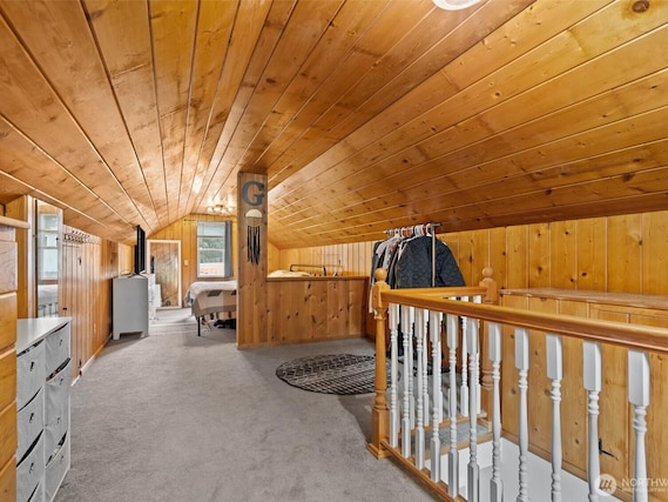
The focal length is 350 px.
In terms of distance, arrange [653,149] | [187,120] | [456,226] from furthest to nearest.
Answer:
[456,226] → [187,120] → [653,149]

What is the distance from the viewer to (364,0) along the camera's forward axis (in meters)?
1.29

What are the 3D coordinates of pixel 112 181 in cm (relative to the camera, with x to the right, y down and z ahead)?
(-163, -51, 253)

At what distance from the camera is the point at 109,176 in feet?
7.89

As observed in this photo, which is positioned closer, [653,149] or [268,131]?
[653,149]

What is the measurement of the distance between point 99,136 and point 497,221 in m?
2.69

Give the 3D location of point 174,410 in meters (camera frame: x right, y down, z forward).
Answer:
(-1.11, 1.11, 2.41)

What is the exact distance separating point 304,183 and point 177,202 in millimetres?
2309

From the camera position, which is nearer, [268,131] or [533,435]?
[533,435]

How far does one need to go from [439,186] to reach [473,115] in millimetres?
807

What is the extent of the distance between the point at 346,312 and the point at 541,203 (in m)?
2.86

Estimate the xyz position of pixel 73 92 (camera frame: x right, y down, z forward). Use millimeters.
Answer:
(-939, -570, 1235)

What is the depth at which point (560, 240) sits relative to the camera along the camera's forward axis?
240cm

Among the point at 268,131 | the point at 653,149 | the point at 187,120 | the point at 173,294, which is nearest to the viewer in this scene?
the point at 653,149

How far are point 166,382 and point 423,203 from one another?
2690 millimetres

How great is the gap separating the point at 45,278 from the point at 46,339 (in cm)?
107

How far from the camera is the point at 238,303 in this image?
13.4 feet

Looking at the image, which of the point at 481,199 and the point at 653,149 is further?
the point at 481,199

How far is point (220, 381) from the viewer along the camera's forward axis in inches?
117

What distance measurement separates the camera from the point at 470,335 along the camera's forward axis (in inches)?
58.3

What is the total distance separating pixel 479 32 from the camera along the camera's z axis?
1480 mm

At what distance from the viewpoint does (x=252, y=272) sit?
162 inches

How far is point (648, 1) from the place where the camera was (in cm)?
117
